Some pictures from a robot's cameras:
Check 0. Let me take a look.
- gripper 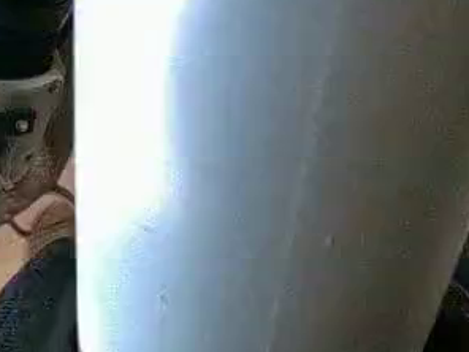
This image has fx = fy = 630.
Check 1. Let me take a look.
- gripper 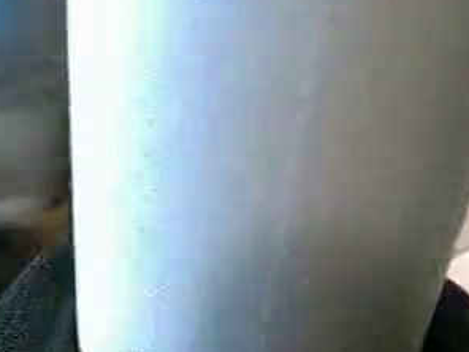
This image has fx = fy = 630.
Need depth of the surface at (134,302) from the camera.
6.2 cm
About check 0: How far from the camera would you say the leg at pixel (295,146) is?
4.9 cm
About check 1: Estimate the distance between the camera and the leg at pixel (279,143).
5.2 cm
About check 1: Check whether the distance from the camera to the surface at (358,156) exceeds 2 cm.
yes
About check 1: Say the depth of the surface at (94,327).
6.8 cm
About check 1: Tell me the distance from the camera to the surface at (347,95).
5.1 cm
